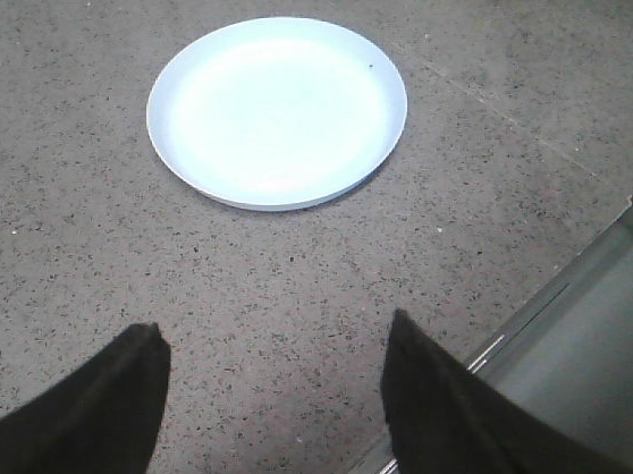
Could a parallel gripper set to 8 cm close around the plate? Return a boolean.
false
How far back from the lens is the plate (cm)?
41.0 cm
